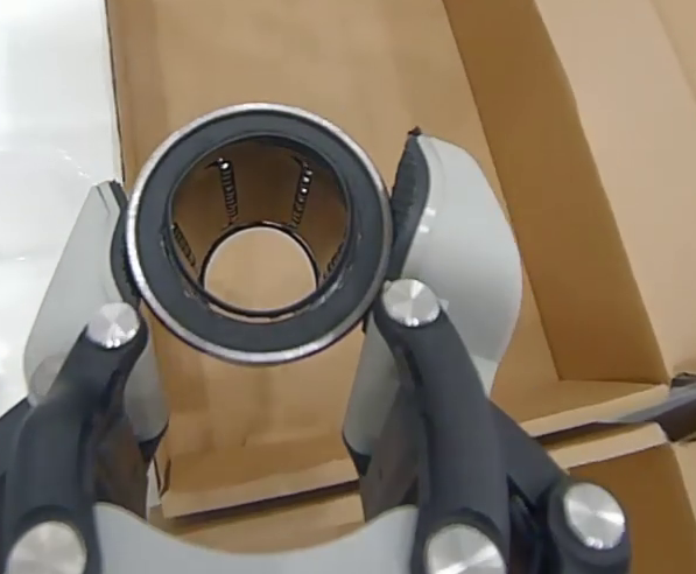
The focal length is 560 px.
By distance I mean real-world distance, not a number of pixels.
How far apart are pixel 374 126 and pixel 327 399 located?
0.484 feet

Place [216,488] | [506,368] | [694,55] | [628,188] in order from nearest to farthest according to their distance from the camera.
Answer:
[216,488], [628,188], [506,368], [694,55]

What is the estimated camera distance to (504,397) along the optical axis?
29.9 cm

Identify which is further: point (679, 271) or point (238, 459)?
point (679, 271)

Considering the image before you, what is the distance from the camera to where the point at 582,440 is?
0.787ft

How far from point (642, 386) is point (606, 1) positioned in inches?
9.34

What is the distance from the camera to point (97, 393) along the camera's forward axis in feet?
0.257

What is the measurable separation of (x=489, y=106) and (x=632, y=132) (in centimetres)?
7.6

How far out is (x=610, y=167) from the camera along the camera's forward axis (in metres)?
0.268

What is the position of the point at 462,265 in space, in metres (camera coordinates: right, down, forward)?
(0.020, -0.004, 0.101)

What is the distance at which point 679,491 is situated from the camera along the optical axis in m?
0.249

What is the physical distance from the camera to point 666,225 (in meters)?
0.292

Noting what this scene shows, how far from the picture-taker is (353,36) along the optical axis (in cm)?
31.3

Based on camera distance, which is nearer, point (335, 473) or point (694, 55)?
point (335, 473)

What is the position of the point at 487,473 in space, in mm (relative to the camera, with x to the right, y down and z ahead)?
(17, 22, 74)

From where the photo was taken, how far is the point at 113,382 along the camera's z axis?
82 mm

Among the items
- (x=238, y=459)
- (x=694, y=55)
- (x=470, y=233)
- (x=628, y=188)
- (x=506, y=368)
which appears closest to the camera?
(x=470, y=233)

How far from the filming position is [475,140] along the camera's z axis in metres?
0.323

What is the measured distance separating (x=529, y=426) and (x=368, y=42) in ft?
0.724

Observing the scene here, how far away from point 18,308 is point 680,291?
312 mm

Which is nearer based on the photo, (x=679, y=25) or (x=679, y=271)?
(x=679, y=271)

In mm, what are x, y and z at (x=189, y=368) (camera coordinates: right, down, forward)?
(-75, 37, 262)

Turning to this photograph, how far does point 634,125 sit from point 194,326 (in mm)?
286
